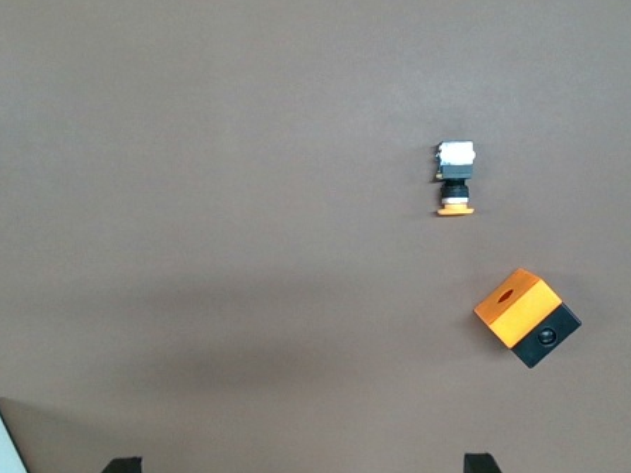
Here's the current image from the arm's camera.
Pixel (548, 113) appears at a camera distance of 59.4cm.
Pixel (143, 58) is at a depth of 61.6cm.
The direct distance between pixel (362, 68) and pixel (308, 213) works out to 16.9cm.
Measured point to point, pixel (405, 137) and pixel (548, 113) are 15.8cm apart.
